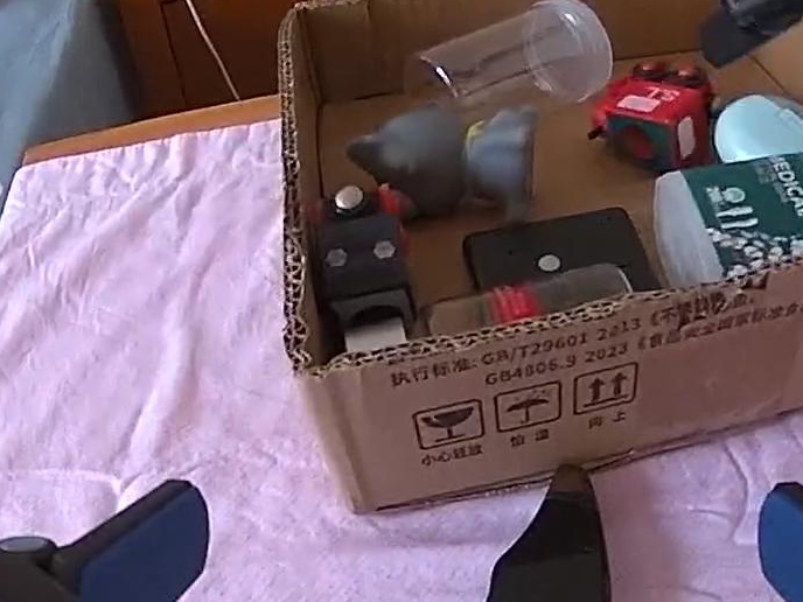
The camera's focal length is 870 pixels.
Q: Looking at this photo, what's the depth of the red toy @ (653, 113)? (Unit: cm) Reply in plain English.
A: Relative to the camera, the red toy @ (653, 113) sits at a depth of 36.7 centimetres.
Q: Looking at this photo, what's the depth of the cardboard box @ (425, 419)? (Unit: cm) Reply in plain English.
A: Relative to the camera, the cardboard box @ (425, 419) sits at a depth of 24.8 centimetres.
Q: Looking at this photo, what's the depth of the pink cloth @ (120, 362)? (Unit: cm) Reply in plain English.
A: Relative to the camera, the pink cloth @ (120, 362) sits at a depth of 33.6 centimetres.
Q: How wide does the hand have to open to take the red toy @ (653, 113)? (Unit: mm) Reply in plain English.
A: A grasp on the red toy @ (653, 113) requires a jaw opening of about 53 millimetres.
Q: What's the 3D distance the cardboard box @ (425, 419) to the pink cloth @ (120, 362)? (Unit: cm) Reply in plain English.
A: The distance from the cardboard box @ (425, 419) to the pink cloth @ (120, 362) is 15.9 centimetres.
